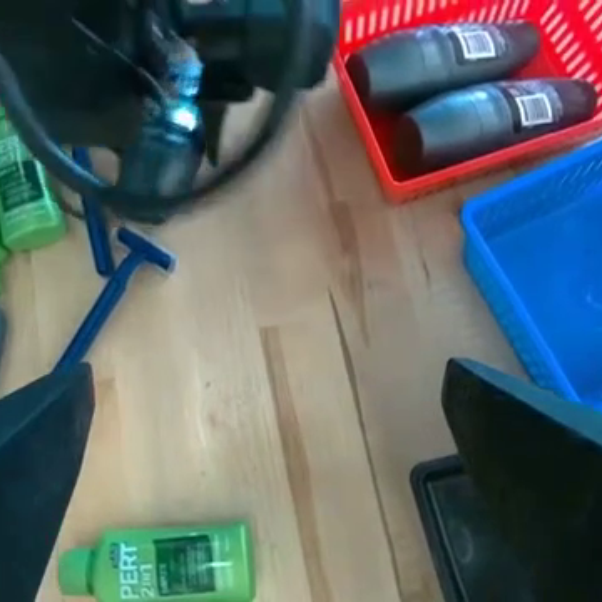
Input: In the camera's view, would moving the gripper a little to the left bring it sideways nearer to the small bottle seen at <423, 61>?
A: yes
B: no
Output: B
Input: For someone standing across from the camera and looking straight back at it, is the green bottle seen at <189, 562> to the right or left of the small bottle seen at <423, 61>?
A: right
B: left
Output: A
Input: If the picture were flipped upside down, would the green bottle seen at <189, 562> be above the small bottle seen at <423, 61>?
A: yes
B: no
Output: A
